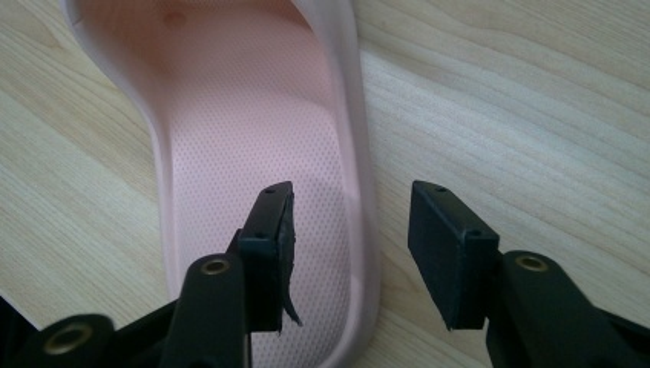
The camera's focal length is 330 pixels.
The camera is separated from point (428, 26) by 0.166m.
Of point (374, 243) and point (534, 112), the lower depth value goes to point (374, 243).
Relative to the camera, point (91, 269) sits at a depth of 0.165m.
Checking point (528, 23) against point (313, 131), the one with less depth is point (313, 131).
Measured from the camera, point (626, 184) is 0.143m away.
